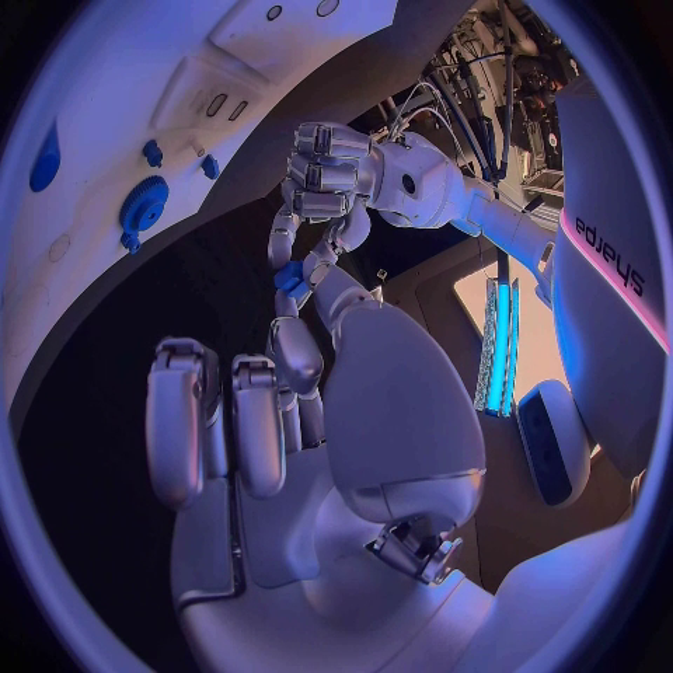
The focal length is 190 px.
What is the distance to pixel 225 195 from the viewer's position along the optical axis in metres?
0.327

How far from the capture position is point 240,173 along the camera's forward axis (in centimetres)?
29.2

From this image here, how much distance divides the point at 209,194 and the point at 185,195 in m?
0.079

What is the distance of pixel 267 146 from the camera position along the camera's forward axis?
27.2 centimetres

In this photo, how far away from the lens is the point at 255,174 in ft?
1.186

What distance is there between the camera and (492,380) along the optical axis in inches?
18.06

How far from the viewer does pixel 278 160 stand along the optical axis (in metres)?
0.382

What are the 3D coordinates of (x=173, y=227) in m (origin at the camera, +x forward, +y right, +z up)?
(0.236, -0.275, 0.149)

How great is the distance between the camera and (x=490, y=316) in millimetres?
499

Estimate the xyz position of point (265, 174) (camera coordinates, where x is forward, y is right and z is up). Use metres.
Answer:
(0.415, -0.177, 0.344)

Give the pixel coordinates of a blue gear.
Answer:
(145, 205)

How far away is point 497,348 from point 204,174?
2.616ft

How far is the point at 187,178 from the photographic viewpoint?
16.7 centimetres
